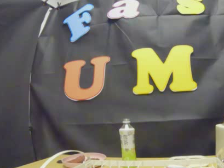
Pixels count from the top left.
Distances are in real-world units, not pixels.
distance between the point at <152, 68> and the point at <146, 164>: 646 mm
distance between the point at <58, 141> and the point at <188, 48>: 996 mm
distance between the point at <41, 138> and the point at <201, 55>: 1130 mm
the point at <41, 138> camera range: 1053 mm
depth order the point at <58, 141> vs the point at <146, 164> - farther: The point at <58, 141>
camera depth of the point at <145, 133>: 859 mm
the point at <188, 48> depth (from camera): 934 mm
